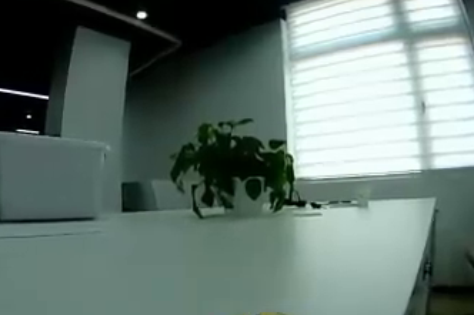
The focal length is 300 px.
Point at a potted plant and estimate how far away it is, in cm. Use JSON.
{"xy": [237, 170], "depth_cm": 97.0}
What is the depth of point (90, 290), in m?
0.22
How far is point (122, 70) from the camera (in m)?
3.30
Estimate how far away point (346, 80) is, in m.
2.61
